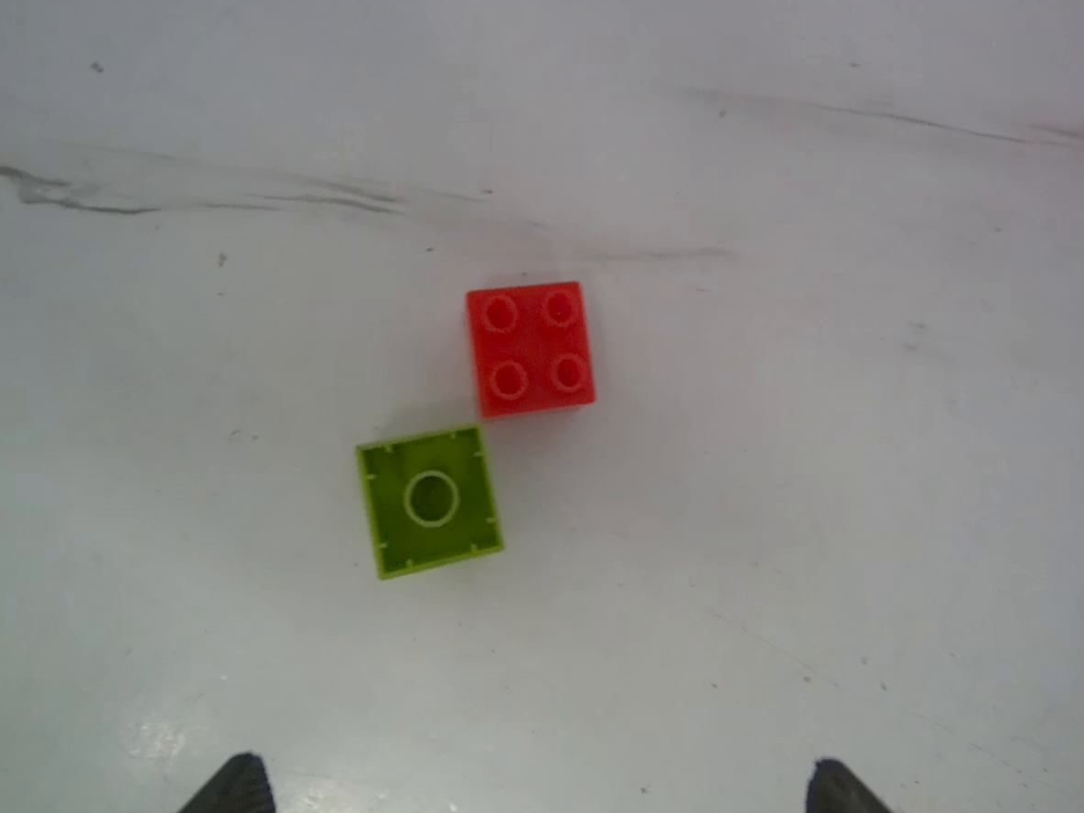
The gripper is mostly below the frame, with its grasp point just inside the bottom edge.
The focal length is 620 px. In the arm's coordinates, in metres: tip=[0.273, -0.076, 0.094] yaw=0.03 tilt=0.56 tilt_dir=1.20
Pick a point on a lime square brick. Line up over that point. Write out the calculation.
Lime square brick: pixel (424, 476)
Going straight down, the gripper lands at: (476, 644)
Gap right in the picture ≈ -0.015 m
Gap up in the picture ≈ 0.044 m
Picture right, in the arm's axes = (cos(yaw), sin(yaw)) = (cos(0.03), sin(0.03)) = (1.000, 0.030)
Picture up, in the arm's axes = (-sin(yaw), cos(yaw)) = (-0.030, 1.000)
Move = gap right · picture right + gap up · picture up = -0.015 · (1.000, 0.030) + 0.044 · (-0.030, 1.000) = (-0.016, 0.044) m
Target = tip + move = (0.273, -0.076) + (-0.016, 0.044) = (0.257, -0.032) m
Distance to move = √((-0.016)² + 0.044²) = 0.047 m
Lined up already (within 0.02 m)? 0.047 ≥ 0.02, so no
